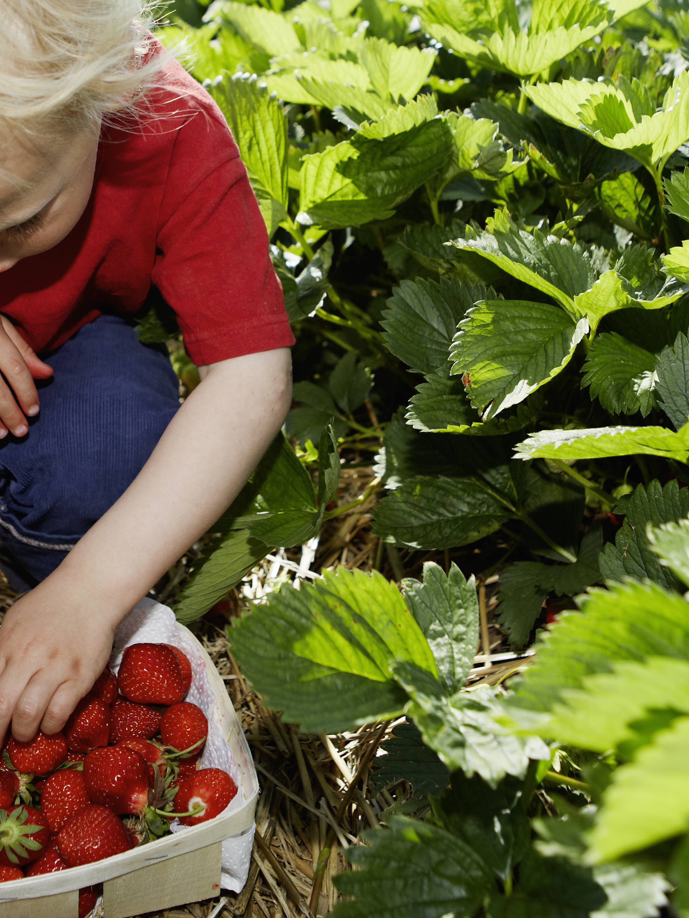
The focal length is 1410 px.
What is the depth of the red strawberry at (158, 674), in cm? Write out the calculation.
Edges: (116, 676), (192, 676)
True span: about 3.4 cm
Span in pixels = 192 - 116 = 76 px
Distance = focal length * true span / span in pixels = 1410 * 3.4 / 76 = 63.1 cm
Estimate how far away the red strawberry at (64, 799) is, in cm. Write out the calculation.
Edges: (56, 770), (56, 832)
True span: about 2.7 cm
Span in pixels = 832 - 770 = 62 px
Distance = focal length * true span / span in pixels = 1410 * 2.7 / 62 = 61.4 cm
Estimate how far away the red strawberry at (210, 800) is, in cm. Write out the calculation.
Edges: (175, 795), (236, 795)
True span: about 2.6 cm
Span in pixels = 236 - 175 = 61 px
Distance = focal length * true span / span in pixels = 1410 * 2.6 / 61 = 60.1 cm
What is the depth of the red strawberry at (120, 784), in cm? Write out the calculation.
Edges: (117, 746), (117, 814)
True span: about 3.0 cm
Span in pixels = 814 - 746 = 68 px
Distance = focal length * true span / span in pixels = 1410 * 3.0 / 68 = 62.2 cm
